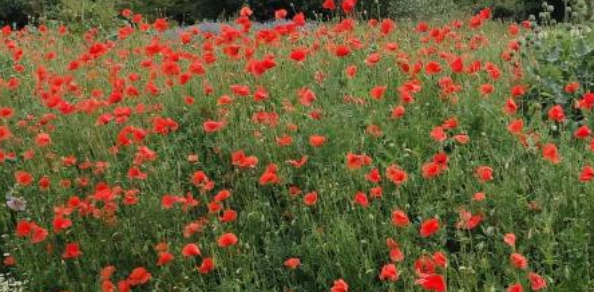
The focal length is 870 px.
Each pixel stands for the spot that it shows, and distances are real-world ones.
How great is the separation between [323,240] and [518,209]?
96cm

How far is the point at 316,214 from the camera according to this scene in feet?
15.3

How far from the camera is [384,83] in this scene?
5.81 metres

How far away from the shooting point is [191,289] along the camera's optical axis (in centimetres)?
441

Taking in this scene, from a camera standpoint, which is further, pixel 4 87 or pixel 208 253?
pixel 4 87

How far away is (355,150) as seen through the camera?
4809 millimetres

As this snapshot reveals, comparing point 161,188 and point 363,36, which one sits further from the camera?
point 363,36

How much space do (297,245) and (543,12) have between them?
8.43 ft

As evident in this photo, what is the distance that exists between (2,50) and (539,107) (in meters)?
6.76

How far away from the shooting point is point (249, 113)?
5820mm

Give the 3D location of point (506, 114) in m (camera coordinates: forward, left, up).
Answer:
(5.01, -1.21, 0.18)

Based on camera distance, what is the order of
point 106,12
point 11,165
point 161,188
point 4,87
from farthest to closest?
point 106,12, point 4,87, point 11,165, point 161,188

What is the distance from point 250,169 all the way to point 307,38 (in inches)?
94.3

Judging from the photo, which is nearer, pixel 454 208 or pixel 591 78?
pixel 454 208

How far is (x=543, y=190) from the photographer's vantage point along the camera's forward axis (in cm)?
418

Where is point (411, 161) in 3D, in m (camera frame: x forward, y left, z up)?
(4.76, -0.62, -0.08)

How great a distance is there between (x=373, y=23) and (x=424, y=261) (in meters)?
4.42

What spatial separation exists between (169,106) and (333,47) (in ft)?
4.19

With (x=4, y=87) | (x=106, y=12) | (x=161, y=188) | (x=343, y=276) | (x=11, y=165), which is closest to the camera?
(x=343, y=276)

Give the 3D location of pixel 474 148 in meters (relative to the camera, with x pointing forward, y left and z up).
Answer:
(4.85, -0.99, -0.01)

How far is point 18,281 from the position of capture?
16.5ft

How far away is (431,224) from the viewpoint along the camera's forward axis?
11.6ft

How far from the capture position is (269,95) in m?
5.78
